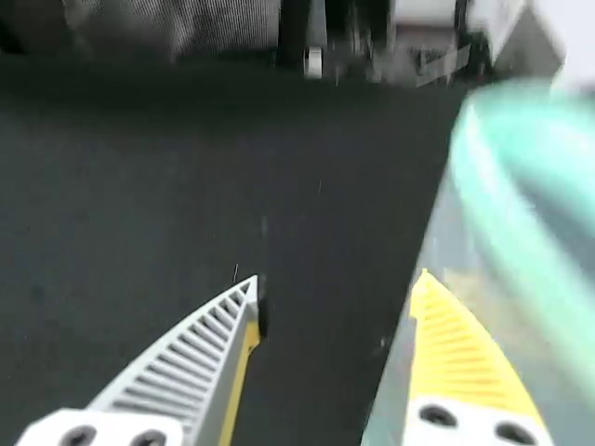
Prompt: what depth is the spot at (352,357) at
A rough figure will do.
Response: Roughly 29 centimetres

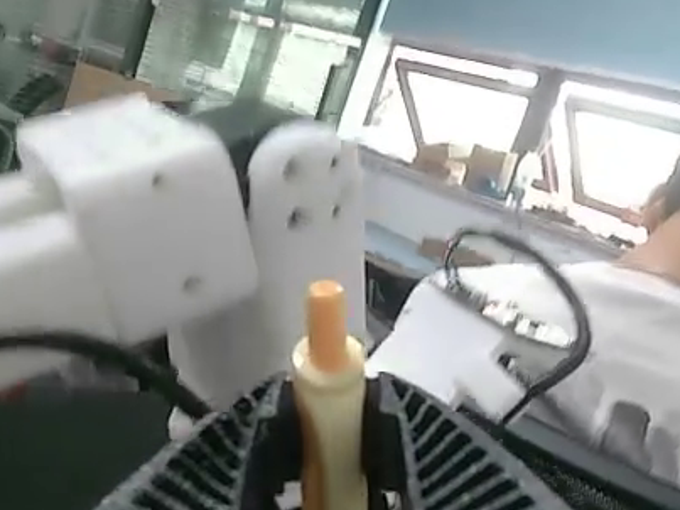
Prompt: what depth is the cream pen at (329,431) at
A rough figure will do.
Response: Roughly 13 centimetres

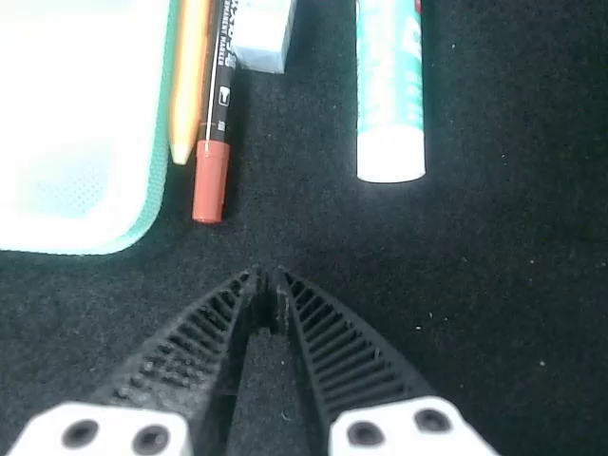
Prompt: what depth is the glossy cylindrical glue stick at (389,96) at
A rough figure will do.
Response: Roughly 13 centimetres

